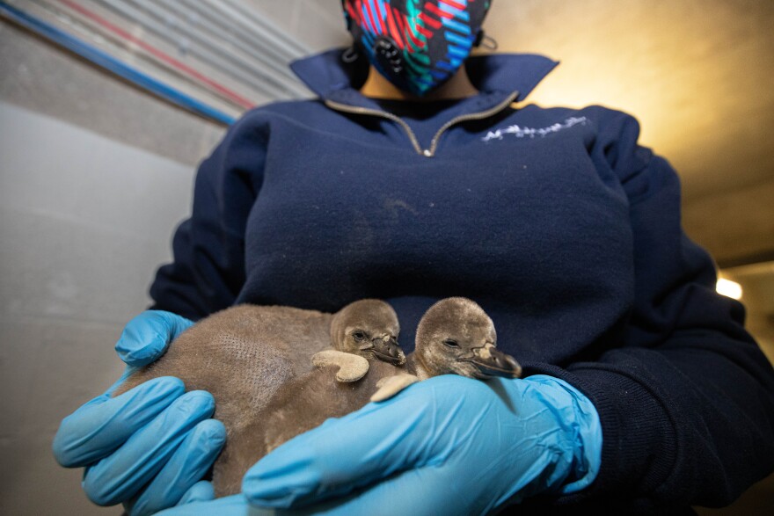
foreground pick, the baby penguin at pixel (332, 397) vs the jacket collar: the baby penguin
